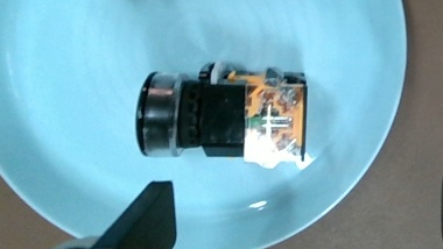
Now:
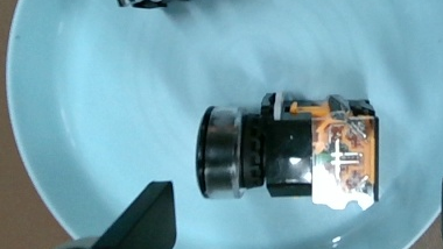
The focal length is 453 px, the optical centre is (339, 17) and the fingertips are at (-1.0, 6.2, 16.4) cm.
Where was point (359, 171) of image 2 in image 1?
[288, 134]
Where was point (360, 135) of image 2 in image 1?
[290, 101]
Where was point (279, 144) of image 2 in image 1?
[214, 107]
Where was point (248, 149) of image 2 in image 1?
[186, 111]
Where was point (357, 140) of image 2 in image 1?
[287, 105]
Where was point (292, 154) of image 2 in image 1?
[226, 116]
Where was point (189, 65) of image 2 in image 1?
[136, 34]
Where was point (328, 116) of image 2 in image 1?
[261, 83]
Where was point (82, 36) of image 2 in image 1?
[33, 2]
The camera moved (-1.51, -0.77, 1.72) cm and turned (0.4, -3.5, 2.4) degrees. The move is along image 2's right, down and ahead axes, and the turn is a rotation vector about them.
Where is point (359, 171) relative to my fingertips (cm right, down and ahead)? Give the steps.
Same point in image 1: (288, 134)
Lens distortion: small
With the camera's turn undone = (288, 134) rotated by (-0.4, 3.5, -2.4) degrees = (321, 138)
Disparity in x = 321 − 359 = -38 px
Pixels from centre = 321 − 339 = -18 px
Depth = (focal length × move right − pixels from centre × move ahead) / disparity = (453 × (-1.51) − (-18) × 1.72) / (-38) = (-684.03 − (-30.96)) / (-38) = -653.07 / (-38) = 17.2 cm
Right of the camera = (x − centre x) × depth / focal length = (359 − 339) × 17.2 / 453 = 0.8 cm
Down from the camera = (y − centre y) × depth / focal length = (171 − 17) × 17.2 / 453 = 5.8 cm
From the fingertips = (right, down, depth) − fingertips = (0.8, 5.8, 17.2) − (-1.0, 6.2, 16.4) = (1.8, -0.4, 0.8) cm
Between the fingers? maybe
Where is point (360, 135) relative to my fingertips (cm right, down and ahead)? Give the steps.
Same point in image 1: (290, 101)
Lens distortion: small
With the camera's turn undone = (290, 101) rotated by (-0.4, 3.5, -2.4) degrees = (321, 105)
Disparity in x = 321 − 360 = -39 px
Pixels from centre = 321 − 339 = -18 px
Depth = (focal length × move right − pixels from centre × move ahead) / disparity = (453 × (-1.51) − (-18) × 1.72) / (-39) = (-684.03 − (-30.96)) / (-39) = -653.07 / (-39) = 16.7 cm
Right of the camera = (x − centre x) × depth / focal length = (360 − 339) × 16.7 / 453 = 0.8 cm
Down from the camera = (y − centre y) × depth / focal length = (135 − 17) × 16.7 / 453 = 4.4 cm
From the fingertips = (right, down, depth) − fingertips = (0.8, 4.4, 16.7) − (-1.0, 6.2, 16.4) = (1.8, -1.8, 0.3) cm
Between the fingers? maybe
